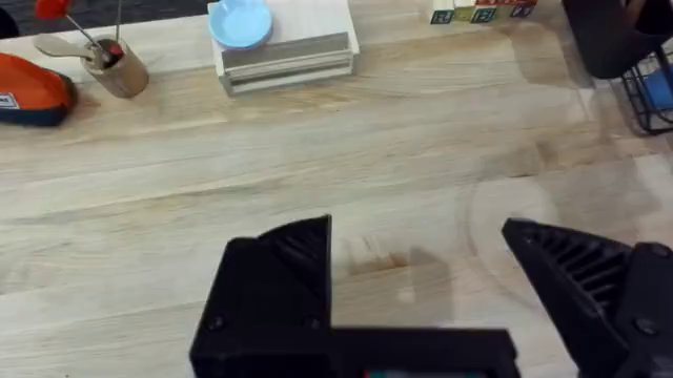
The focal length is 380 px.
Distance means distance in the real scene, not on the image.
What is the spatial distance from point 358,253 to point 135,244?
27.8 cm

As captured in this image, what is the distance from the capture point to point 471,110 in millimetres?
533

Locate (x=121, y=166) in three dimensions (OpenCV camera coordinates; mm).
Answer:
(-279, -35, 503)

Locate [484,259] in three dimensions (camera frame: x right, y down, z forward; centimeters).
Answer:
(18.8, 8.4, 47.8)

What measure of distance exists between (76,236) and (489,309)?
20.37 inches

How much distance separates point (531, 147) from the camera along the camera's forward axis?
1.705ft

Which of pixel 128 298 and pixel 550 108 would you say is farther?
pixel 550 108

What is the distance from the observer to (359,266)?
1.554 feet

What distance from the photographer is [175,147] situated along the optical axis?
0.51 metres

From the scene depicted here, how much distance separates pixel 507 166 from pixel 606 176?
13.2 cm

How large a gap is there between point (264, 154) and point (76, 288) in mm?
279

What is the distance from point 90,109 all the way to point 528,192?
1.968 feet

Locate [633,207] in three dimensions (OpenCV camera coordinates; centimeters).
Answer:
(39.2, 1.9, 50.0)

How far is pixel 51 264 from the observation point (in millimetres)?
469

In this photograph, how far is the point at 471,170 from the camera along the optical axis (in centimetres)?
50.9

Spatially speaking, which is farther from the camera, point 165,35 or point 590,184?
point 165,35

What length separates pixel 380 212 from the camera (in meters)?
0.49

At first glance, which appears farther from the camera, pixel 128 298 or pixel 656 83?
pixel 656 83

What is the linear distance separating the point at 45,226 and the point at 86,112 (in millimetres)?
159

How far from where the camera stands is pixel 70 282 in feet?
1.52

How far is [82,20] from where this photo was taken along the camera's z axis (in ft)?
4.62
